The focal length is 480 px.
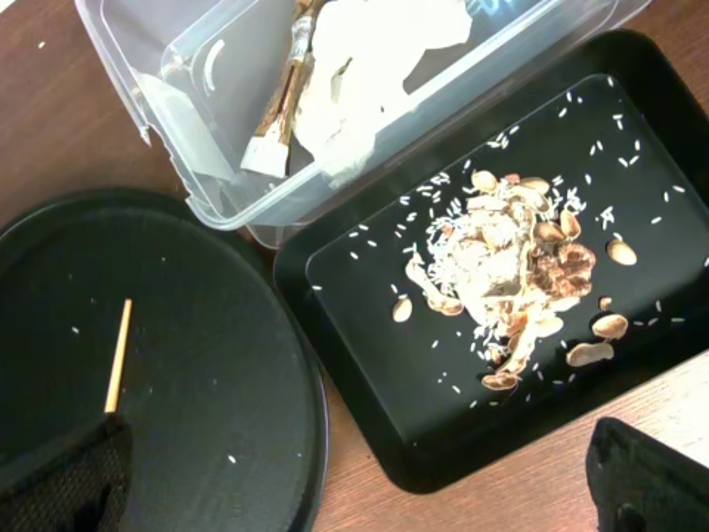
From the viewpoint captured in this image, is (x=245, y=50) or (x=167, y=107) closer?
(x=167, y=107)

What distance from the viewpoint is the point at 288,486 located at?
0.358 meters

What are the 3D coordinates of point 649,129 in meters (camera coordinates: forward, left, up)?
(0.308, -0.191, 0.089)

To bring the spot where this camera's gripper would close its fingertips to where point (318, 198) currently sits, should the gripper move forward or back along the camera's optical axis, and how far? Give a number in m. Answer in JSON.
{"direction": "forward", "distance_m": 0.223}

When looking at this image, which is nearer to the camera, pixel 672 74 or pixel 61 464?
pixel 61 464

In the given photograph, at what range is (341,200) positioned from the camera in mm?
338

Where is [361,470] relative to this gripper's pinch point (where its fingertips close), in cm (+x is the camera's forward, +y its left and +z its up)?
(25.3, -0.4, -11.4)

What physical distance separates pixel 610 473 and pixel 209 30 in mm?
394

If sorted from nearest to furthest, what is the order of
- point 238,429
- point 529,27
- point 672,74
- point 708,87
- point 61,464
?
point 61,464
point 529,27
point 672,74
point 708,87
point 238,429

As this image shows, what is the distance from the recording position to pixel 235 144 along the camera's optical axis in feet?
1.216

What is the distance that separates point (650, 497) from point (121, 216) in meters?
0.402

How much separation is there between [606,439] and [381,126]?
0.647 ft

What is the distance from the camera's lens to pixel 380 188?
13.10 inches

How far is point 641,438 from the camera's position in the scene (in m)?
0.081

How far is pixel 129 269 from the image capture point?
0.388 metres

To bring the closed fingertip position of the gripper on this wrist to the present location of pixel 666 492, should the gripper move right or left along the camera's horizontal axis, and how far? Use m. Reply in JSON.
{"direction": "right", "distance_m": 0.046}

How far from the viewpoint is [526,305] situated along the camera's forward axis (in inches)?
12.44

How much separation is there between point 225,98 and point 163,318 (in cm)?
18.0

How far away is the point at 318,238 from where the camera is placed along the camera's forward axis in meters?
0.347

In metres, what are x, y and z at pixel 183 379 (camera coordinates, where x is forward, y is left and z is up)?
(0.376, 0.134, -0.089)

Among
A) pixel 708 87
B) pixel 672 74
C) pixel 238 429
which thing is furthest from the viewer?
pixel 238 429

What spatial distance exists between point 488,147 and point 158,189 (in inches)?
10.23

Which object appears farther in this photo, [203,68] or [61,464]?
[203,68]

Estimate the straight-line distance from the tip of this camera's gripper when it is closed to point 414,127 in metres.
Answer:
0.224

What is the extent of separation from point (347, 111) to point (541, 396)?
0.231 m

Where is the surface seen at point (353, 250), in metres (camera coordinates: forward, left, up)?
(0.349, 0.001, 0.011)

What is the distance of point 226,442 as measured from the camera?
1.207 ft
